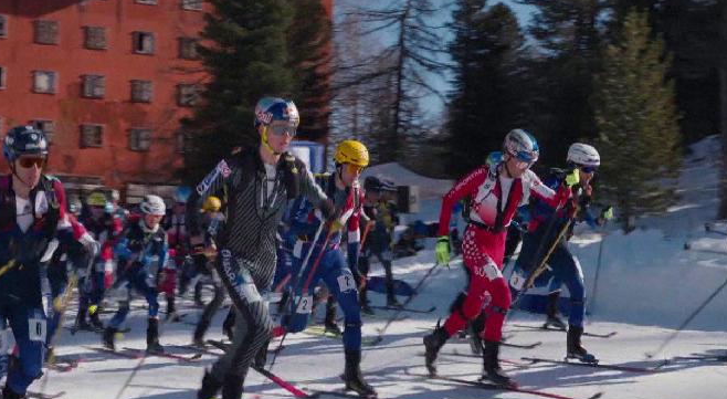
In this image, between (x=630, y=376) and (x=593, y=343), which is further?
(x=593, y=343)

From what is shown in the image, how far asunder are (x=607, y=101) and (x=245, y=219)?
1910 cm

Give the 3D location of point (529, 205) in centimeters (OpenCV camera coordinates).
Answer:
(188, 6, 1109)

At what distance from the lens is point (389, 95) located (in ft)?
142

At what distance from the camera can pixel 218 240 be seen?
6551 mm

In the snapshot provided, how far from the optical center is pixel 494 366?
8392mm

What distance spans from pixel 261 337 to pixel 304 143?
55.3 ft

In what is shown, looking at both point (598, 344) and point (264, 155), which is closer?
point (264, 155)

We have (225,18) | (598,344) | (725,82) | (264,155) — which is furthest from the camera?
(225,18)

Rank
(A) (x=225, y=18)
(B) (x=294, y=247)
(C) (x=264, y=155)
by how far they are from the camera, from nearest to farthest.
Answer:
(C) (x=264, y=155) < (B) (x=294, y=247) < (A) (x=225, y=18)

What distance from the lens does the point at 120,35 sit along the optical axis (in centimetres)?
4852

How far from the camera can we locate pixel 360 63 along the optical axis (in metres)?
42.7

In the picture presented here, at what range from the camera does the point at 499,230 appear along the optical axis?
851cm

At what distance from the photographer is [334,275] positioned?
27.7ft

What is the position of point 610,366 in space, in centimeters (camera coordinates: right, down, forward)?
(243, 164, 962)

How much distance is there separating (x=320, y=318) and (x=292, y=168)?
28.1 ft

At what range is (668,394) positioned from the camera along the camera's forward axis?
8215 millimetres

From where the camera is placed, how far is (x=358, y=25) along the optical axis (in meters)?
45.4

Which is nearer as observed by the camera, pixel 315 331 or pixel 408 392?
pixel 408 392

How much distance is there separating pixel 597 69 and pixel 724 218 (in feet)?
23.4

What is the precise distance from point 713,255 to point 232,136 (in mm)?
20442

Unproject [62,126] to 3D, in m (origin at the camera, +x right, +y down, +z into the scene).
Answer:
(-14.38, -3.48, 47.22)

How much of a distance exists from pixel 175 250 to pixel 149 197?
1.54 meters
